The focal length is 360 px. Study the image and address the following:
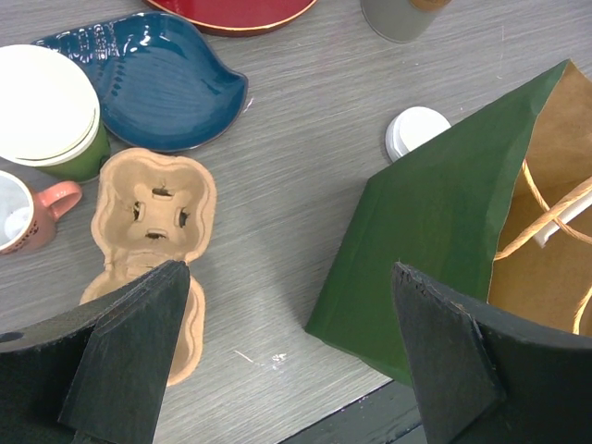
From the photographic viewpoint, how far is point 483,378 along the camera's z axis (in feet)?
0.257

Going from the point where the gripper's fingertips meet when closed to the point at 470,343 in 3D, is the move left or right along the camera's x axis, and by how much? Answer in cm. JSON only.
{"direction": "right", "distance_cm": 4.3}

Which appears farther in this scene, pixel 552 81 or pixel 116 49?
pixel 116 49

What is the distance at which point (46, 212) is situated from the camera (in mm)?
315

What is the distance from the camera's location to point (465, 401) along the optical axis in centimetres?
8.6

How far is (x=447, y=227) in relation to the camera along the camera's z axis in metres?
0.225

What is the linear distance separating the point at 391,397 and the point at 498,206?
0.323 metres

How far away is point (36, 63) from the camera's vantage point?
0.272 meters

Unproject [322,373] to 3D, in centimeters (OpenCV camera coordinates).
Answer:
(2.9, 17.1, 41.4)

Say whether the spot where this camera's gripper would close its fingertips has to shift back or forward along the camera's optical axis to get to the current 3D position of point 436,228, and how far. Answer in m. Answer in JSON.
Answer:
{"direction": "forward", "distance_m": 0.088}

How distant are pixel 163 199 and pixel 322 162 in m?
0.196

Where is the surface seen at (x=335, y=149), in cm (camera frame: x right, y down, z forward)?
(4.9, -9.5, 46.3)

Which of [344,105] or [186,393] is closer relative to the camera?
[186,393]

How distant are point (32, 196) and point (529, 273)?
1.382ft

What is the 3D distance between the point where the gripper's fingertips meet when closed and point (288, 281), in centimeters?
27.6

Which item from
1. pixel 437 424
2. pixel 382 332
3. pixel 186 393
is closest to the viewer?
pixel 437 424

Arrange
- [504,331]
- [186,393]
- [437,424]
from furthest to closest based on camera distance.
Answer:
[186,393], [437,424], [504,331]

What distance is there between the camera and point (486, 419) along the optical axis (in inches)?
3.06

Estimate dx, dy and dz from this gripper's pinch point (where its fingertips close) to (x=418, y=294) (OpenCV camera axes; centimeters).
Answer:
(4.3, 0.5, -3.2)

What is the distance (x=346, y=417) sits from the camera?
41.2 centimetres

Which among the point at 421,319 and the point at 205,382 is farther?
the point at 205,382

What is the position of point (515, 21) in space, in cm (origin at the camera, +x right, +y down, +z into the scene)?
(35.4, -32.7, 58.1)

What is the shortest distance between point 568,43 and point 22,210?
82.1 centimetres

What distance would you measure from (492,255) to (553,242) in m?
0.175

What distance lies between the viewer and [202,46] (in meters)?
0.412

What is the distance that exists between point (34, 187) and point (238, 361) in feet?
0.915

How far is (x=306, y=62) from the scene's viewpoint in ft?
1.553
